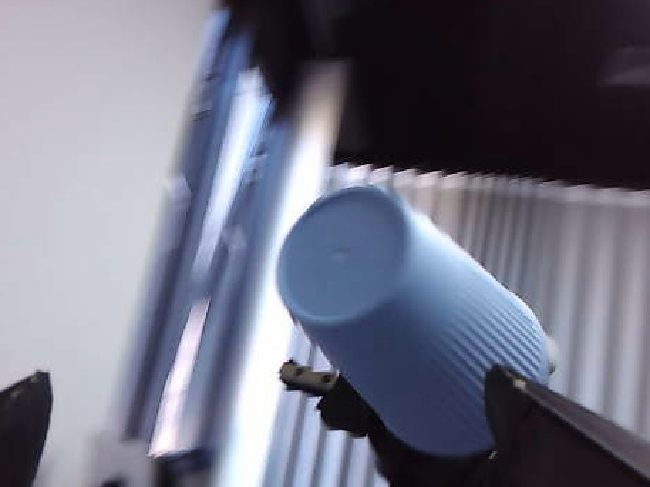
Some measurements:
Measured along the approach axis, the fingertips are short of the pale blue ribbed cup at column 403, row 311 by 10.8 cm.
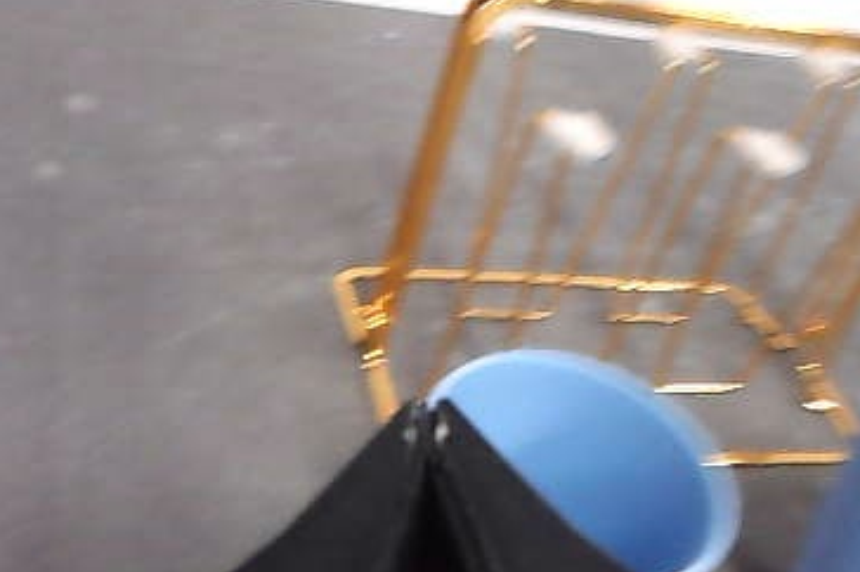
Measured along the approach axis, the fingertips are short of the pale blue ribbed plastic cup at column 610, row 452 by 15.8 cm.
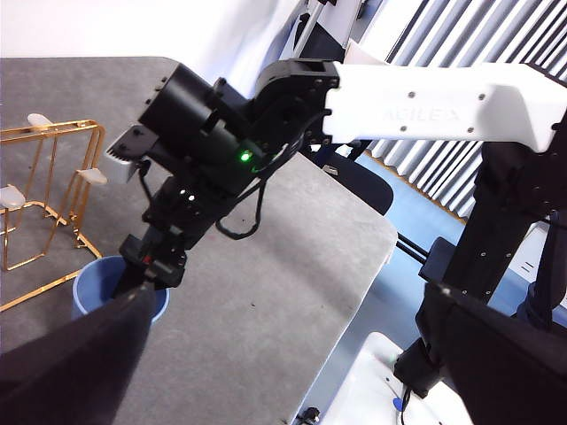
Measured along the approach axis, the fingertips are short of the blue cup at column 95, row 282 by 22.8 cm.
